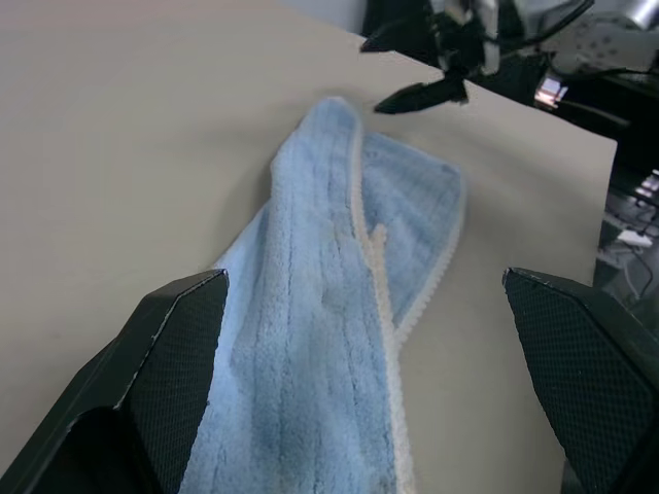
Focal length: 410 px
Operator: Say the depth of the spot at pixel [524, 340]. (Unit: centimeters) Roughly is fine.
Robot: 9 centimeters
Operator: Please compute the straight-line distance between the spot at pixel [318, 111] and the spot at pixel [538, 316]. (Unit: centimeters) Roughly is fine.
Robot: 30 centimeters
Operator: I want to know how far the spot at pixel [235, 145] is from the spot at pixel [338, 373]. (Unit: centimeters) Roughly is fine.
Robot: 21 centimeters
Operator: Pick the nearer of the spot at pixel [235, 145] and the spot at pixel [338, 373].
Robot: the spot at pixel [338, 373]
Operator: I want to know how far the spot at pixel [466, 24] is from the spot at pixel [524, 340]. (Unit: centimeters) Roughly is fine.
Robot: 29 centimeters
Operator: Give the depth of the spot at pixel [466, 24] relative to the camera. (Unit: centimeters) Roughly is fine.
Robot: 30 centimeters
